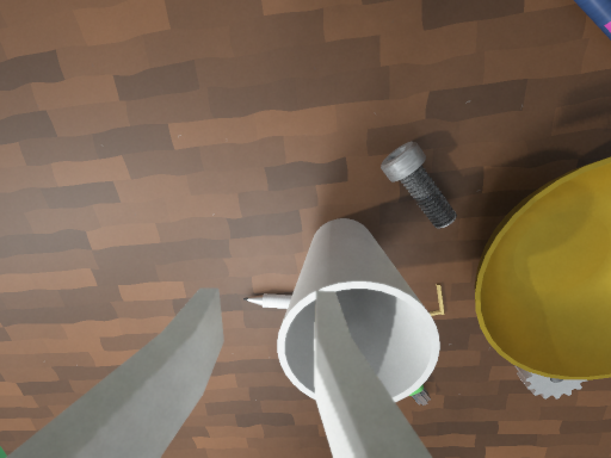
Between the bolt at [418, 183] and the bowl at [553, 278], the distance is 13 centimetres.
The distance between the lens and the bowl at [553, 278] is 21 centimetres.
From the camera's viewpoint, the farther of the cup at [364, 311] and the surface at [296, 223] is the surface at [296, 223].
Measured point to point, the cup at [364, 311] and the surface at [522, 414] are 21 centimetres apart.
